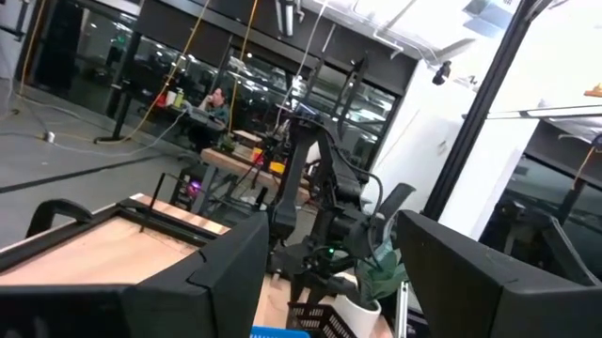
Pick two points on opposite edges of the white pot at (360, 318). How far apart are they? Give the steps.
Actual size ≈ 10.4 cm
Opposite edges: (333, 305), (376, 323)
Apparent size = √((376 - 333)² + (323 - 305)²) = 47 px
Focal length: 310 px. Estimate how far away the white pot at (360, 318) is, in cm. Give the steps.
Depth = focal length × actual size / apparent size = 310 × 10.4 / 47 = 68.6 cm
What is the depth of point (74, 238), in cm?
57.0
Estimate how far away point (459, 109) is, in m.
4.510
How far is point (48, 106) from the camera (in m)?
3.994
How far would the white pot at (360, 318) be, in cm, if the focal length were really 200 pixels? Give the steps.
Depth = focal length × actual size / apparent size = 200 × 10.4 / 47 = 44.3 cm
